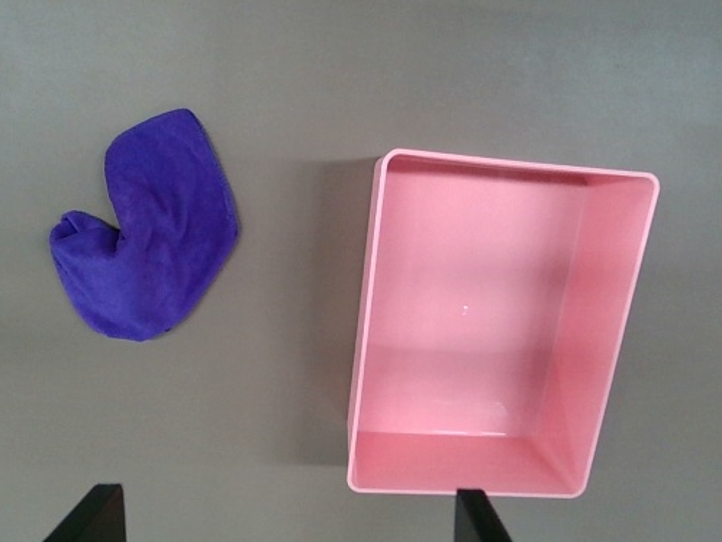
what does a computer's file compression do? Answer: it makes files take up less storage space by encoding their data more efficiently.
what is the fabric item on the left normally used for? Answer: it looks like a cloth, which is normally used for wiping and cleaning things.
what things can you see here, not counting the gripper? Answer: a crumpled cloth and a plastic bin
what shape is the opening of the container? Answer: it's a rectangle with rounded corners.
For this image, determine the depth of the empty pink bin at <366, 322>. I need it in mm. Roughly is fine. Answer in a sentence. Answer: By my estimate, the empty pink bin at <366, 322> is 495 millimetres from the camera.
Distance between the empty pink bin at <366, 322> and point <714, 29> please
I need it in mm. Roughly is fine. Answer in a sentence. Answer: The empty pink bin at <366, 322> and point <714, 29> sit about 441 millimetres from each other.
For this image, determine the depth of point <524, 16>. I need it in mm. Roughly is fine. Answer in a sentence. Answer: By my estimate, point <524, 16> is 540 millimetres from the camera.
What depth would a depth sensor at the camera report for point <397, 423> (mm)? Roughly is fine. Answer in a sentence. Answer: From where the picture was taken, point <397, 423> is about 626 millimetres away.
